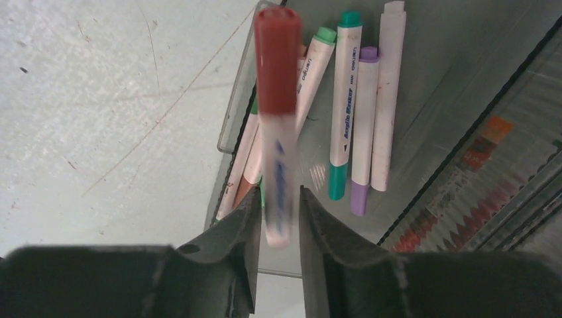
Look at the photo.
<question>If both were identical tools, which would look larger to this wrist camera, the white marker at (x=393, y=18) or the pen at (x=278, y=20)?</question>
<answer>the pen</answer>
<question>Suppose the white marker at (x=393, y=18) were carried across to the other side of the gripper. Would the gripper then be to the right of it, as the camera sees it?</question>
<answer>yes</answer>
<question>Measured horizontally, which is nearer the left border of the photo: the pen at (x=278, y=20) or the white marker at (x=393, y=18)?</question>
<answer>the pen</answer>
